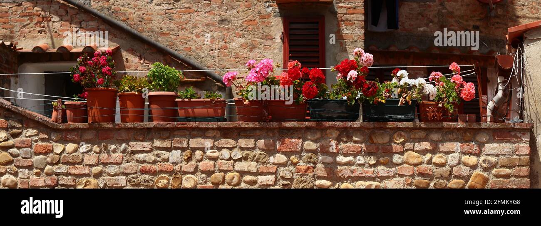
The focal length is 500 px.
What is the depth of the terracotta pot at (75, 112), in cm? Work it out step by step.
Endpoints: (65, 112), (87, 112)
Real size ~ 29.1 cm
Size in the image = 87 - 65 = 22 px
Distance = focal length * real size / size in the image = 500 * 29.1 / 22 = 661.4 cm
